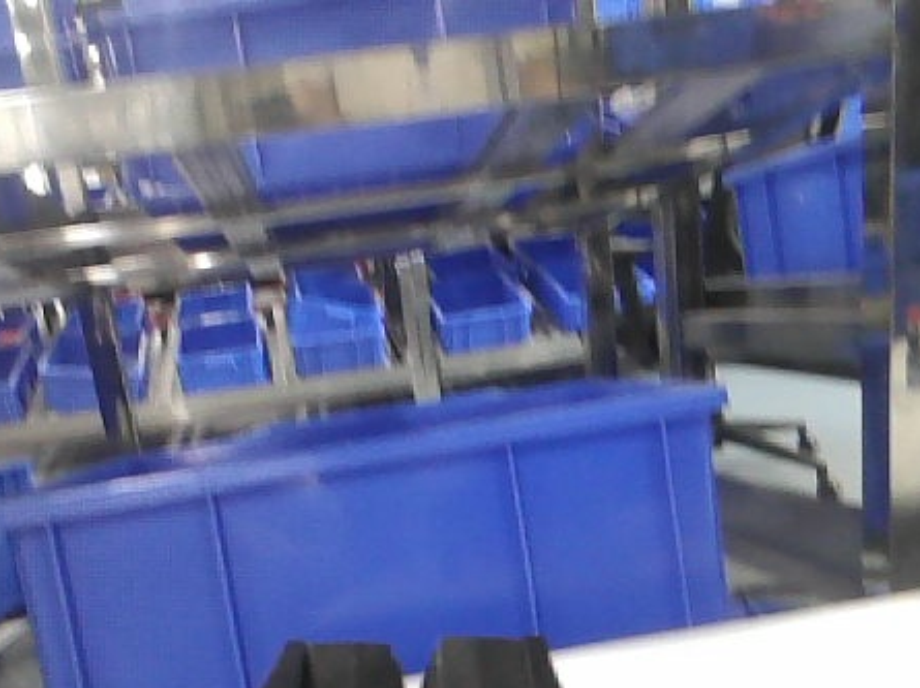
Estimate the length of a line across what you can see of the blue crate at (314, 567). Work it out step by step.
Actual size ≈ 43.8 cm
Opposite edges: (36, 629), (714, 479)
Apparent size = √((714 − 36)² + (629 − 479)²) = 694 px
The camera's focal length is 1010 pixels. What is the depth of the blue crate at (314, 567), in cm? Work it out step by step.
Distance from the camera = focal length × actual size ÷ apparent size = 1010 × 43.8 ÷ 694 = 63.7 cm
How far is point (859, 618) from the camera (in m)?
0.588
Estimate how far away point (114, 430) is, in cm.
138.5
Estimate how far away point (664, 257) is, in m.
1.256
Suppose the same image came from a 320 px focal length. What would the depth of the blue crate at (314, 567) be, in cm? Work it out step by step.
Distance from the camera = focal length × actual size ÷ apparent size = 320 × 43.8 ÷ 694 = 20.2 cm
